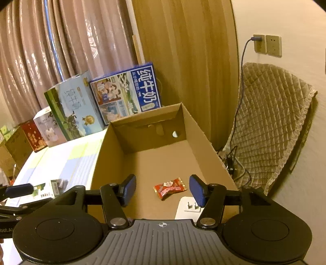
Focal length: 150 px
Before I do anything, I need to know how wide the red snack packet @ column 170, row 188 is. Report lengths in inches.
roughly 1.2 inches

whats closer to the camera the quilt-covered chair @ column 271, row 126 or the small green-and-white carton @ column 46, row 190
The small green-and-white carton is closest.

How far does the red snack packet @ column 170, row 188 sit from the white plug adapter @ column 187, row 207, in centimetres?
Somewhere around 7.6 centimetres.

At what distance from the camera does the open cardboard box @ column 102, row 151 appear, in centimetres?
The camera is 31.8 centimetres from the open cardboard box @ column 102, row 151.

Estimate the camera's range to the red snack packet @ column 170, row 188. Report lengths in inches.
It's 13.4 inches away.

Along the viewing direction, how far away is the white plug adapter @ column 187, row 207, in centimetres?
Maybe 27.2 centimetres.

